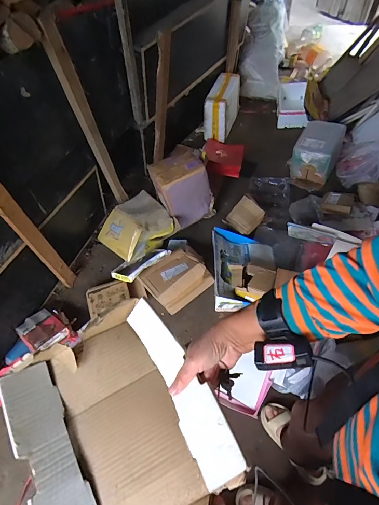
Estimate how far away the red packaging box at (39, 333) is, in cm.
129.6
